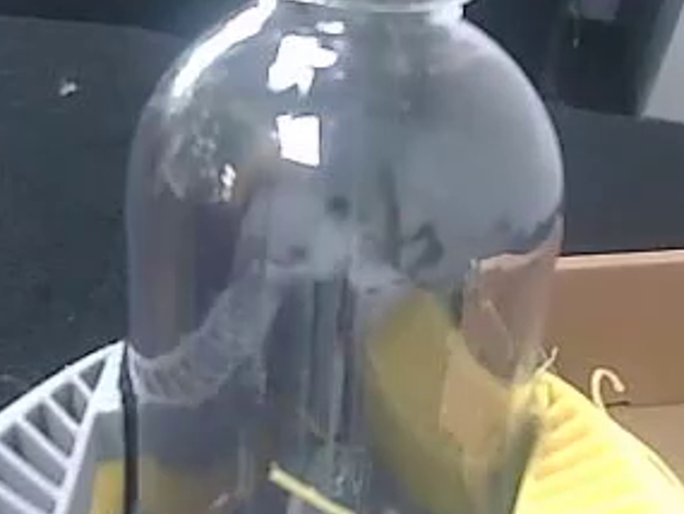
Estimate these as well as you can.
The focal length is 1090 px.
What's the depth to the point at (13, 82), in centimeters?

about 40.0 centimeters

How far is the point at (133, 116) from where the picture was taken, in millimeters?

about 394 millimeters

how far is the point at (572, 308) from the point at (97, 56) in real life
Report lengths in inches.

about 9.0 inches

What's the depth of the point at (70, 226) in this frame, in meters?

about 0.338 meters

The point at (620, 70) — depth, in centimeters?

about 218.7 centimeters

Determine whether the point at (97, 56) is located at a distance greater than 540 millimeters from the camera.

no

